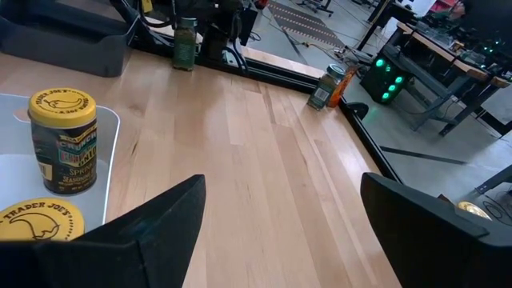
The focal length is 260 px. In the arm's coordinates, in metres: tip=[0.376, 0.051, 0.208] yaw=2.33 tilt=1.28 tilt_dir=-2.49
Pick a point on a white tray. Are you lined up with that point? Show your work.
White tray: at (22, 187)
Spot straight below the gripper: below the picture
Gap right in the picture ≈ -0.198 m
Gap up in the picture ≈ 0.109 m
Picture right, in the arm's axes = (cos(yaw), sin(yaw)) = (cos(2.33), sin(2.33)) = (-0.688, 0.725)
Picture up, in the arm's axes = (-sin(yaw), cos(yaw)) = (-0.725, -0.688)
Move = gap right × picture right + gap up × picture up = -0.198 × (-0.688, 0.725) + 0.109 × (-0.725, -0.688) = (0.057, -0.219) m
Target = tip + move = (0.376, 0.051) + (0.057, -0.219) = (0.433, -0.168) m
Distance to move = √(0.057² + (-0.219)²) = 0.226 m
Lined up (within 0.02 m)? 0.226 ≥ 0.02, so no
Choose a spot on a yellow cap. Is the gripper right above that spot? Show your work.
Yellow cap: at (61, 106)
Spot straight below the gripper: below the picture
Gap right in the picture ≈ -0.159 m
Gap up in the picture ≈ 0.123 m
Picture right, in the arm's axes = (cos(yaw), sin(yaw)) = (cos(2.33), sin(2.33)) = (-0.688, 0.725)
Picture up, in the arm's axes = (-sin(yaw), cos(yaw)) = (-0.725, -0.688)
Move = gap right × picture right + gap up × picture up = -0.159 × (-0.688, 0.725) + 0.123 × (-0.725, -0.688) = (0.020, -0.200) m
Target = tip + move = (0.376, 0.051) + (0.020, -0.200) = (0.396, -0.149) m
Distance to move = √(0.020² + (-0.200)²) = 0.201 m
Lined up (within 0.02 m)? 0.201 ≥ 0.02, so no
